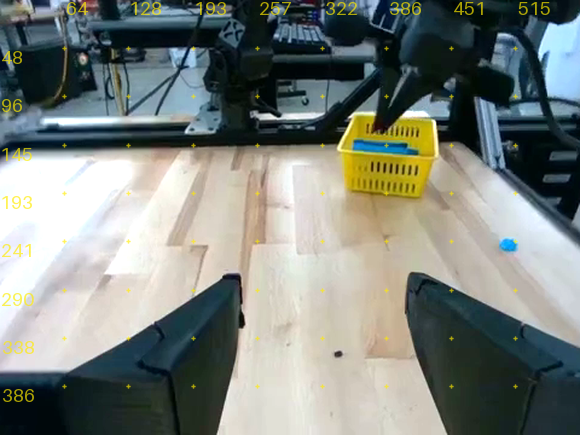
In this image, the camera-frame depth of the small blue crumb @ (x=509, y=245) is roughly 37.5 centimeters.
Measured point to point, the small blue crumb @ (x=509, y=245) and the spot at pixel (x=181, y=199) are 36.0 centimeters apart.
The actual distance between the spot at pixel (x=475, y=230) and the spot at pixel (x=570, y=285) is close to 10.0 centimeters.
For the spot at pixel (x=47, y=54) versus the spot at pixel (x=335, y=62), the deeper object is the spot at pixel (x=47, y=54).
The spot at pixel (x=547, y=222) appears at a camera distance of 41.5 centimeters.
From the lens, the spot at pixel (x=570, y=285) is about 32.8 centimeters away.
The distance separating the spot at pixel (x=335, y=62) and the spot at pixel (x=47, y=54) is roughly 413.6 centimeters.
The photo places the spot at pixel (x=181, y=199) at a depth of 47.5 centimeters.
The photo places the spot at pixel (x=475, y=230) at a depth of 40.5 centimeters.
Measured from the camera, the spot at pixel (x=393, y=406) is 23.6 centimeters away.
